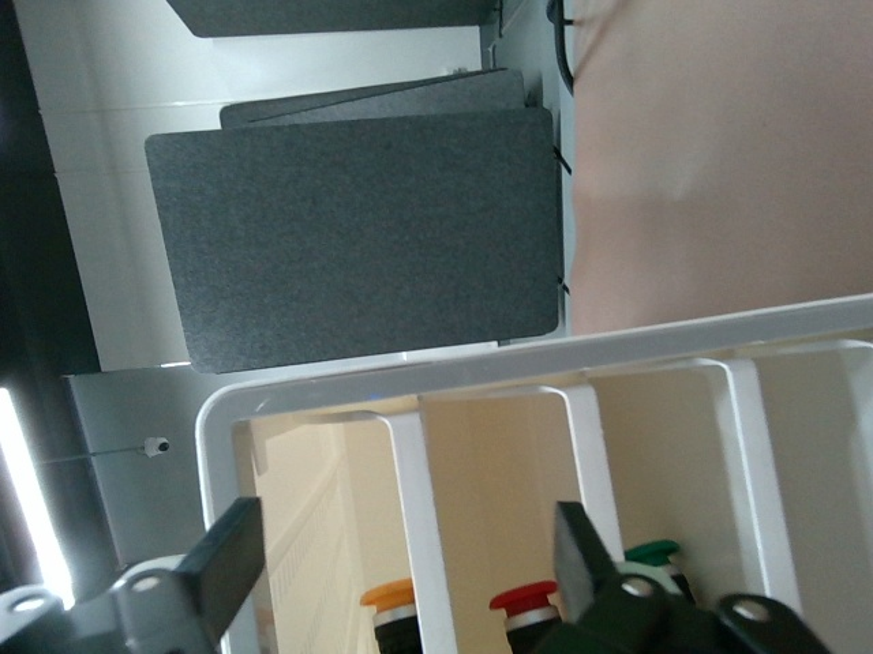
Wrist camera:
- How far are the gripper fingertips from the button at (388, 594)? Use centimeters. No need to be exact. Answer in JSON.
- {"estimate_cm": 12}
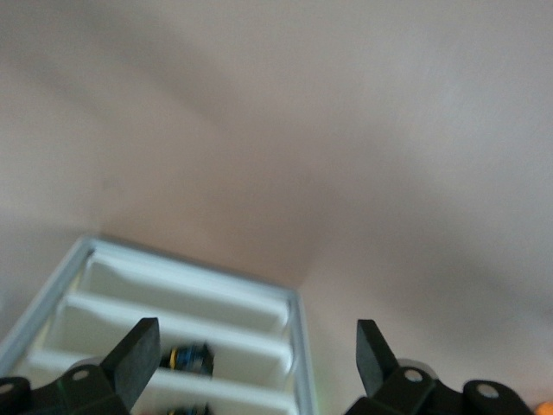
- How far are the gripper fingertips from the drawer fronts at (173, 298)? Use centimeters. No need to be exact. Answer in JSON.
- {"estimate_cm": 29}
